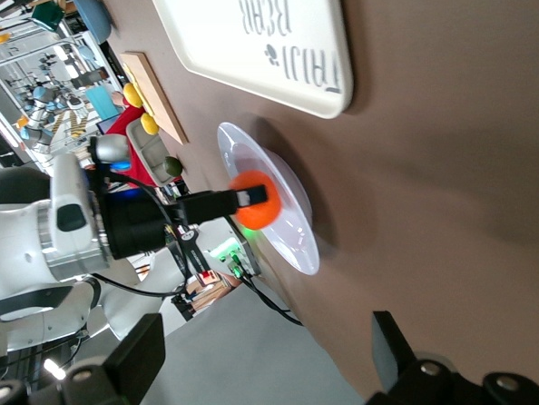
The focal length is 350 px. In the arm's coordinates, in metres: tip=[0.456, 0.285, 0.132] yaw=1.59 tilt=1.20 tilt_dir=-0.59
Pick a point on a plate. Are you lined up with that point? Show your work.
Plate: pixel (290, 234)
Spot straight below the gripper: (455, 182)
Error right in the image ~ -0.135 m
Error up in the image ~ -0.262 m
Image right, in the arm's axes = (cos(yaw), sin(yaw)) = (cos(1.59), sin(1.59)) = (-0.019, 1.000)
Image up, in the arm's axes = (-sin(yaw), cos(yaw)) = (-1.000, -0.019)
Move = error right * image right + error up * image up = -0.135 * (-0.019, 1.000) + (-0.262) * (-1.000, -0.019) = (0.265, -0.130) m
Goal = tip + move = (0.456, 0.285) + (0.265, -0.130) = (0.721, 0.155) m
Distance to move = sqrt(0.265**2 + (-0.130)**2) = 0.295 m
Lined up (within 0.02 m)? 0.295 >= 0.02, so no
